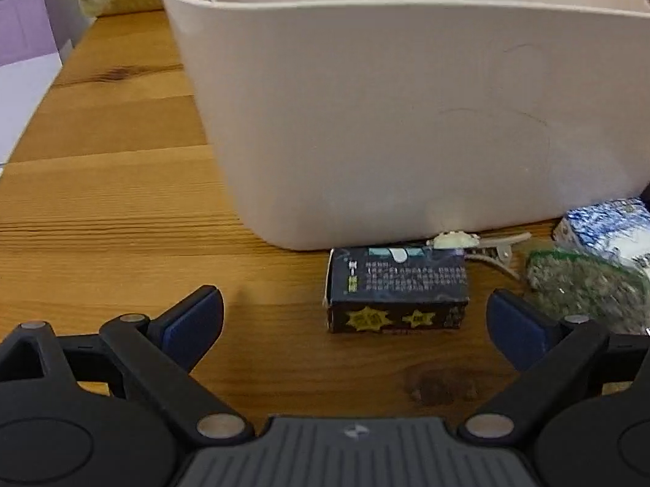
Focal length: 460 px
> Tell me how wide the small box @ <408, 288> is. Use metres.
About 0.031 m.
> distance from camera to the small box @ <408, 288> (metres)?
About 0.158 m.
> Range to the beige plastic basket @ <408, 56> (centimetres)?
About 11.1 cm.
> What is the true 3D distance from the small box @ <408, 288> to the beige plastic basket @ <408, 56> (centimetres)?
About 8.3 cm.
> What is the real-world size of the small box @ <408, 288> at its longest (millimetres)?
About 50 mm.
